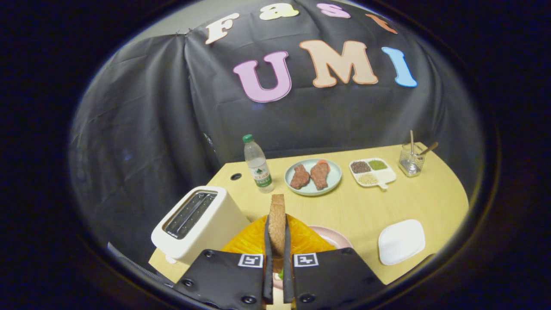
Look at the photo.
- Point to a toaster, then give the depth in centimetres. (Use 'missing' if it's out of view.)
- 199,224, 19.6 cm
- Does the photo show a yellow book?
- No.
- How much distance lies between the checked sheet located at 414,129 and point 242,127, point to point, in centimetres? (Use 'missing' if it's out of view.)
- missing
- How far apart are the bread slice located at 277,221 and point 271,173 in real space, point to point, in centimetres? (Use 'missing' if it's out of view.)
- 51.3 cm.
